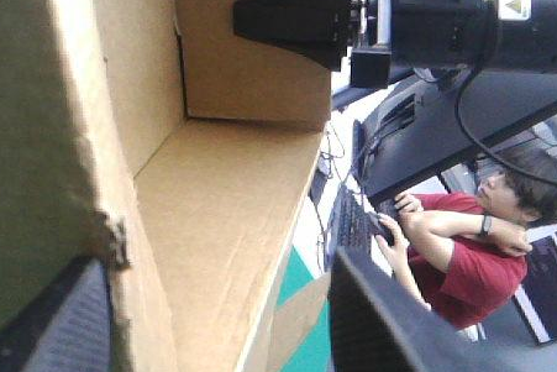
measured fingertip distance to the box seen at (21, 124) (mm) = 50
